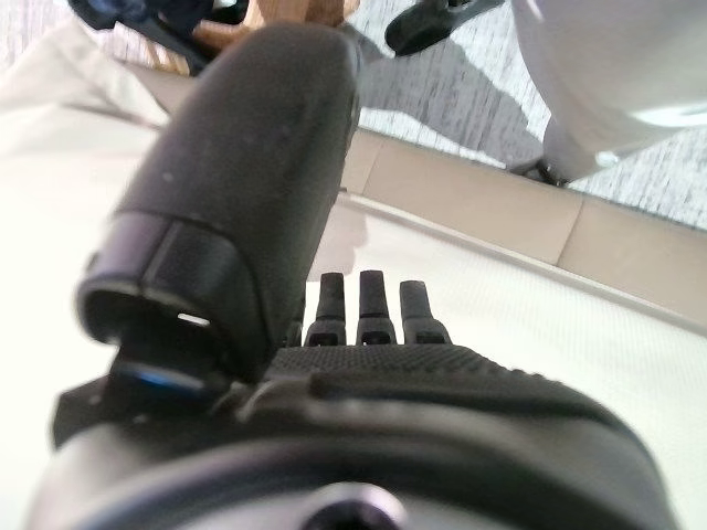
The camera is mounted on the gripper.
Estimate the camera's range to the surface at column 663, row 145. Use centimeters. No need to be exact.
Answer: around 46 centimeters
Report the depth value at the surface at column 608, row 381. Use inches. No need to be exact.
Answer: around 7 inches
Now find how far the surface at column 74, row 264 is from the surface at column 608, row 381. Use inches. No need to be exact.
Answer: around 16 inches
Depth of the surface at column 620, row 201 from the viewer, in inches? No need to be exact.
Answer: around 19 inches
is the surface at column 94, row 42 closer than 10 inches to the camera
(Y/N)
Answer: N
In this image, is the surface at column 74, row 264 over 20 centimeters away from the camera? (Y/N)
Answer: Y
